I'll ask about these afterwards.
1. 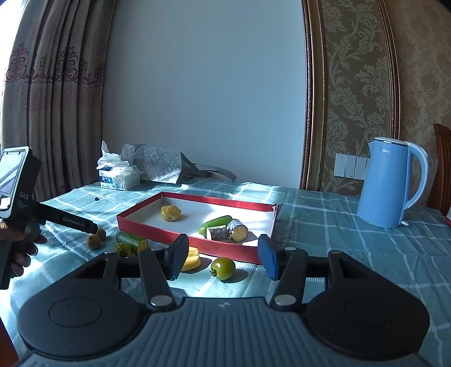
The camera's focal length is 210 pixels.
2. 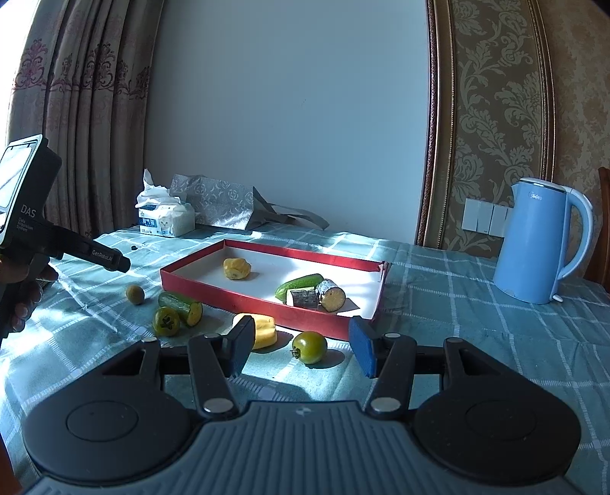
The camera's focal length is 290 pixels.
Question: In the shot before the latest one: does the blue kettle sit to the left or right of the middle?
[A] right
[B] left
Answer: A

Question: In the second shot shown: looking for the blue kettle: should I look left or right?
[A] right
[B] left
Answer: A

